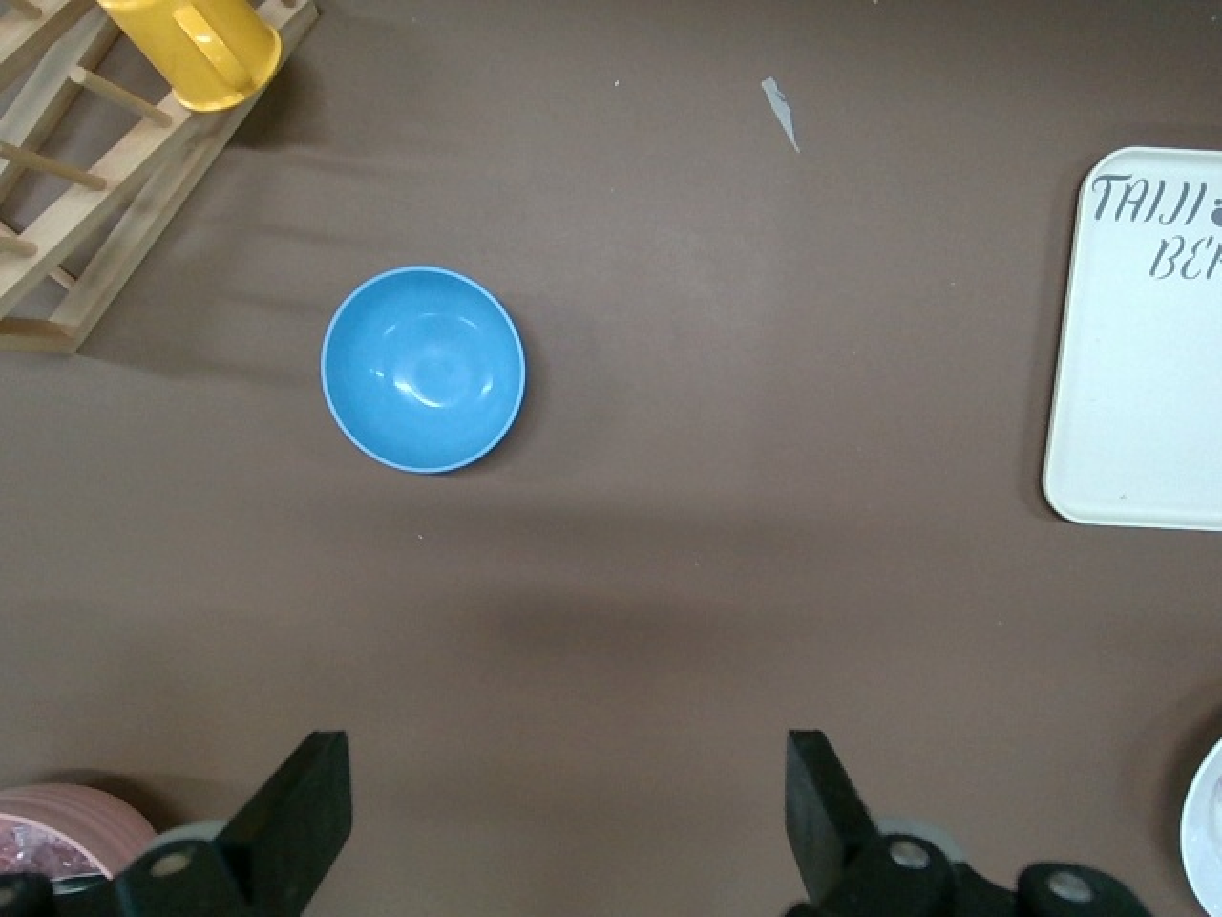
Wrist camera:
- Verify: width of the blue bowl @ [422, 348] > 2 inches?
= yes
- How far back from the lens is the blue bowl @ [422, 348] in inches? Digits only.
= 20.4
